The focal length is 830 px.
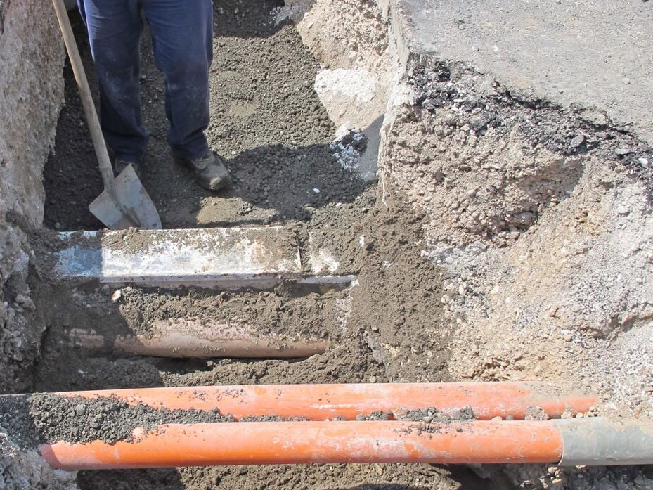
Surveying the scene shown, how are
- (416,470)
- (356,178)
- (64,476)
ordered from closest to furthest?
(64,476), (416,470), (356,178)

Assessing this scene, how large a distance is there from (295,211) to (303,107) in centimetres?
92

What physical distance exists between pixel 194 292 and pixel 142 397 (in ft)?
2.32

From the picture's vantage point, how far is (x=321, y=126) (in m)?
4.54

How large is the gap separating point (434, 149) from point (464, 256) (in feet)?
1.49

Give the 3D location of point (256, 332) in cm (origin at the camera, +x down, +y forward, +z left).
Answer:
(35, 325, 28)

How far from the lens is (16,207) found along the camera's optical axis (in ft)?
10.9

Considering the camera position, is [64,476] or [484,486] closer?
[64,476]

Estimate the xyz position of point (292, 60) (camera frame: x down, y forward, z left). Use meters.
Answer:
(-1.08, 4.98, 0.20)

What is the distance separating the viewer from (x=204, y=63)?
3963mm

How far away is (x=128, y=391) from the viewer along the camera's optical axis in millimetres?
2679

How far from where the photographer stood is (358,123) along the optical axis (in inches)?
172

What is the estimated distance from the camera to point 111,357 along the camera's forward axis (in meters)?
3.23

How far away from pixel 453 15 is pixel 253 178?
1389 mm

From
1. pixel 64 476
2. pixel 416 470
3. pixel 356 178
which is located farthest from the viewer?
pixel 356 178

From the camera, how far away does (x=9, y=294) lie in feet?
10.0

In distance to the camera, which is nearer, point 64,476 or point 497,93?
point 64,476

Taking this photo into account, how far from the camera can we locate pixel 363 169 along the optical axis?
4.03m

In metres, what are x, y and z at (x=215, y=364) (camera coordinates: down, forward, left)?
(0.48, 3.33, 0.45)

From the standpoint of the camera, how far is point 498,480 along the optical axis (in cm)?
302

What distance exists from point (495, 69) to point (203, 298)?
4.65ft

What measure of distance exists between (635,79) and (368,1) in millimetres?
1587

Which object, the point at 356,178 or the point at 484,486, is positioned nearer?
the point at 484,486
